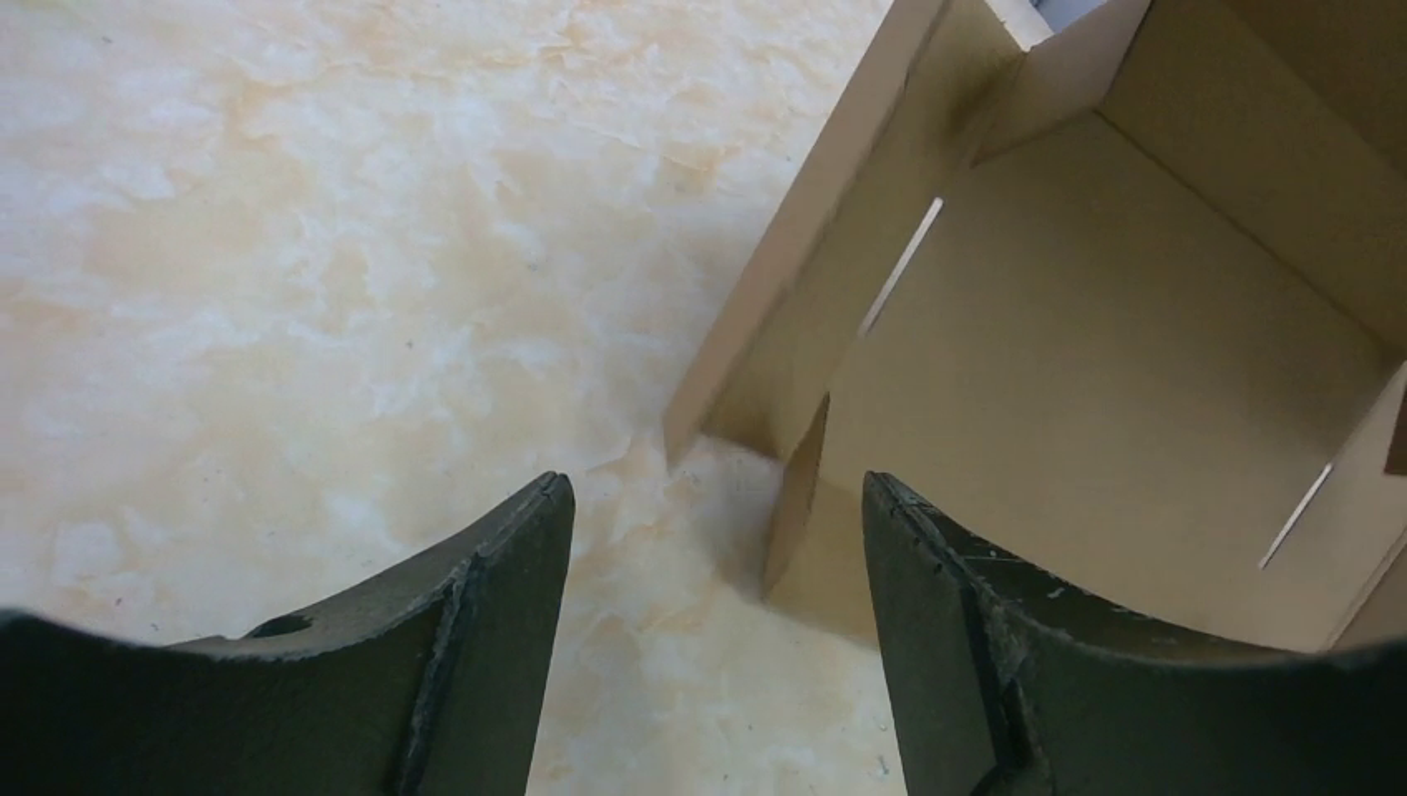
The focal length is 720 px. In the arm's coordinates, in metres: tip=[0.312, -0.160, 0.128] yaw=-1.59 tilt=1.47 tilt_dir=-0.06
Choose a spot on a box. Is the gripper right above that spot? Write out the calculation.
Box: pixel (1120, 380)
Going straight down, the gripper lands at: (578, 635)
Error right in the image ≈ 0.170 m
Error up in the image ≈ 0.087 m
Image right, in the arm's axes = (cos(yaw), sin(yaw)) = (cos(-1.59), sin(-1.59)) = (-0.019, -1.000)
Image up, in the arm's axes = (-sin(yaw), cos(yaw)) = (1.000, -0.019)
Move = error right · image right + error up · image up = 0.170 · (-0.019, -1.000) + 0.087 · (1.000, -0.019) = (0.084, -0.172) m
Target = tip + move = (0.312, -0.160) + (0.084, -0.172) = (0.396, -0.332) m
Distance to move = √(0.084² + (-0.172)²) = 0.191 m
Lined up (within 0.02 m)? 0.191 ≥ 0.02, so no
